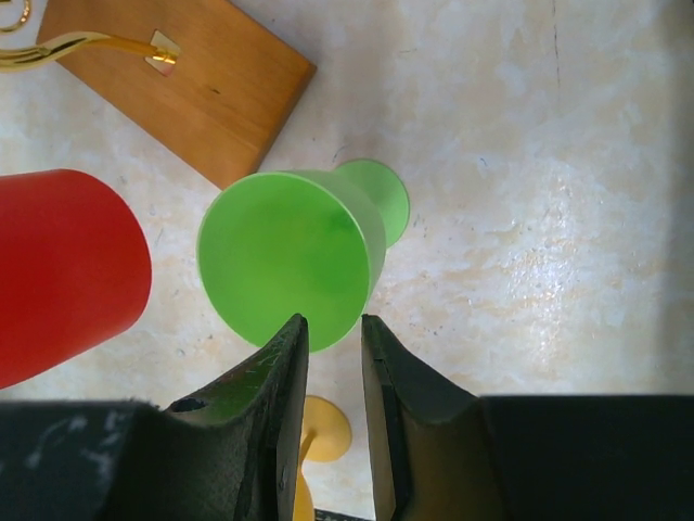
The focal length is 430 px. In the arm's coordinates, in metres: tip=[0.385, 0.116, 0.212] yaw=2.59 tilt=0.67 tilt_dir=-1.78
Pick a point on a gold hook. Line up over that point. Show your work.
Gold hook: at (25, 59)
Where the gripper would land: (405, 230)
Error right in the image ≈ -0.199 m
Error up in the image ≈ 0.108 m
Image right, in the arm's axes = (cos(yaw), sin(yaw)) = (cos(2.59), sin(2.59)) = (-0.852, 0.524)
Image up, in the arm's axes = (-sin(yaw), cos(yaw)) = (-0.524, -0.852)
Move = error right · image right + error up · image up = -0.199 · (-0.852, 0.524) + 0.108 · (-0.524, -0.852) = (0.113, -0.196) m
Target = tip + move = (0.385, 0.116) + (0.113, -0.196) = (0.498, -0.080) m
Distance to move = √(0.113² + (-0.196)²) = 0.226 m
Lined up before the move (within 0.02 m)? 0.226 ≥ 0.02, so no
